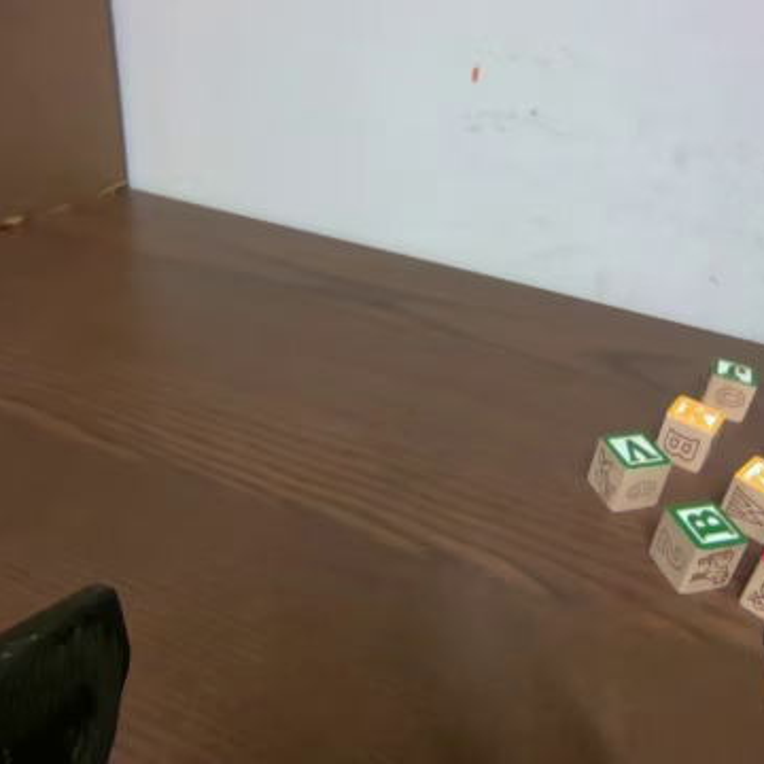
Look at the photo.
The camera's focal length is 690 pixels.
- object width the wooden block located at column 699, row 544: 45 mm
